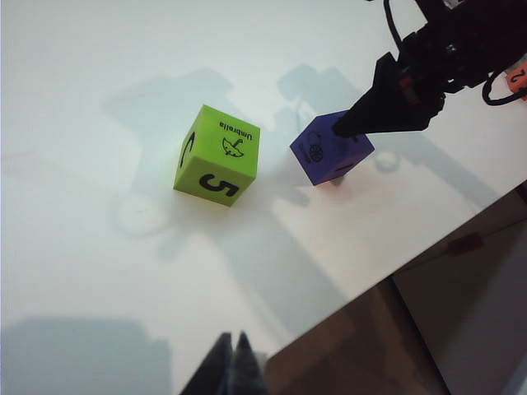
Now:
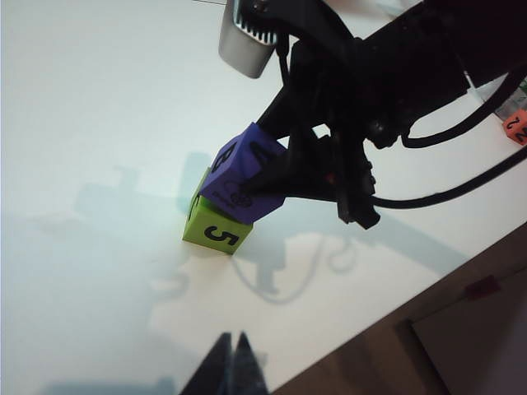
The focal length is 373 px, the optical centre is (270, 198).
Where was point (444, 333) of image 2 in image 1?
[424, 286]
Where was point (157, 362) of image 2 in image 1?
[147, 325]
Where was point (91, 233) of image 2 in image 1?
[65, 177]
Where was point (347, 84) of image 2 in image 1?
moved
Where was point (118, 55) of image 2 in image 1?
out of view
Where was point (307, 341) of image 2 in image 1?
[311, 301]
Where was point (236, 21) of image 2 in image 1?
moved
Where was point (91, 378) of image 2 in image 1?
[71, 344]
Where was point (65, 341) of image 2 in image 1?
[38, 302]
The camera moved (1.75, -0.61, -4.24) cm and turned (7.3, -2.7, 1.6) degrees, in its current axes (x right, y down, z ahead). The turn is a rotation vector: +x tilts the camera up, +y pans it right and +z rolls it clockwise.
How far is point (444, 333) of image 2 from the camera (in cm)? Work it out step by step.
Same point in image 1: (424, 286)
Lens distortion: small
Corrected for the turn = (424, 286) rotated by (-7.3, 2.7, -1.6) degrees = (455, 336)
Disparity in x = 455 − 444 = 11 px
Pixels from centre = 455 − 270 = 185 px
Depth = (focal length × move right − pixels from centre × move ahead) / disparity = (373 × 1.75 − 185 × (-4.24)) / 11 = (652.75 − (-784.4)) / 11 = 1437.15 / 11 = 130.7 cm
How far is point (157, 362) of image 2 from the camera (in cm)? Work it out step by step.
Same point in image 1: (147, 325)
Lens distortion: small
Corrected for the turn = (147, 325) rotated by (-7.3, 2.7, -1.6) degrees = (165, 382)
Disparity in y = 382 − 362 = 20 px
Pixels from centre = 382 − 198 = 184 px
Depth = (focal length × move down − pixels from centre × move ahead) / disparity = (373 × (-0.61) − 184 × (-4.24)) / 20 = (-227.53 − (-780.16)) / 20 = 552.63 / 20 = 27.6 cm
